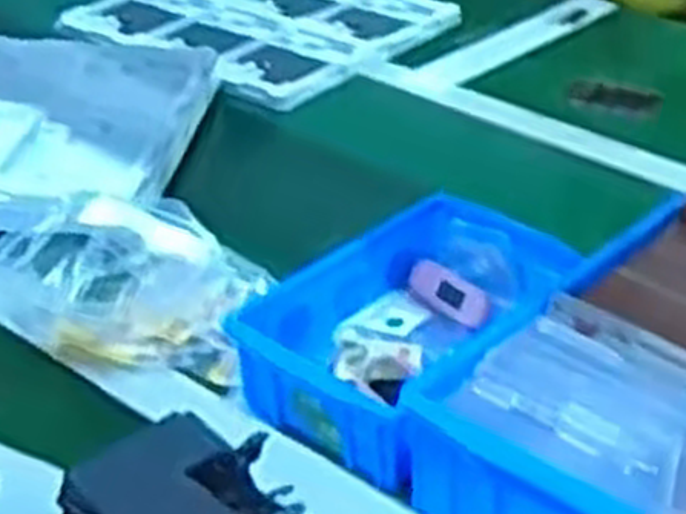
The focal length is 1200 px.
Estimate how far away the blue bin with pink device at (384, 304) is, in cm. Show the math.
Edges: (484, 206), (302, 442)
Physical size: about 18.1 cm
Size in the image = sqrt((484 - 302)^2 + (442 - 206)^2) = 298 px
Distance = focal length * physical size / size in the image = 1200 * 18.1 / 298 = 72.9 cm
